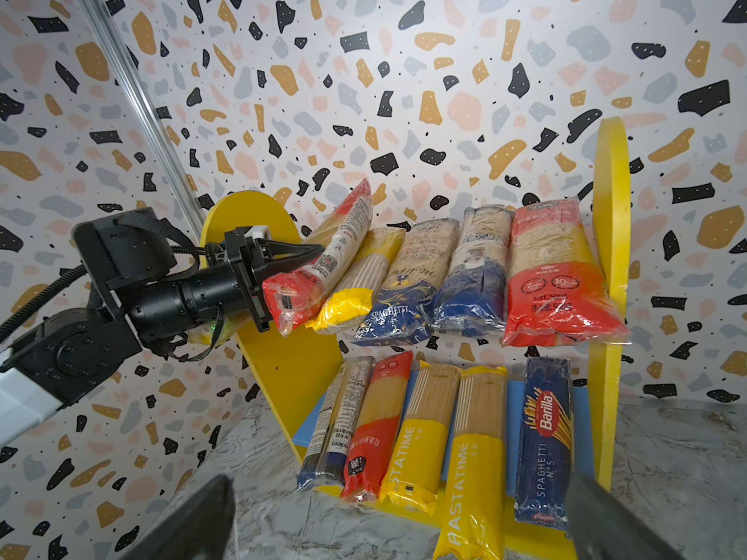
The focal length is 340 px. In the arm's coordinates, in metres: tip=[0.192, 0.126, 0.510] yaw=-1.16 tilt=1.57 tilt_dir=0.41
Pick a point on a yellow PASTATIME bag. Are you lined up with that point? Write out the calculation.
Yellow PASTATIME bag: at (473, 538)
Where the gripper would land, going straight down: below the image
Error right in the image ≈ 0.012 m
Error up in the image ≈ 0.169 m
Image right, in the arm's axes = (cos(yaw), sin(yaw)) = (cos(-1.16), sin(-1.16)) = (0.399, -0.917)
Image up, in the arm's axes = (-sin(yaw), cos(yaw)) = (0.917, 0.399)
Move = error right * image right + error up * image up = 0.012 * (0.399, -0.917) + 0.169 * (0.917, 0.399) = (0.160, 0.056) m
Target = tip + move = (0.192, 0.126) + (0.160, 0.056) = (0.352, 0.182) m
Length of the move = sqrt(0.160^2 + 0.056^2) = 0.170 m
Lined up (within 0.02 m)? 0.170 >= 0.02, so no
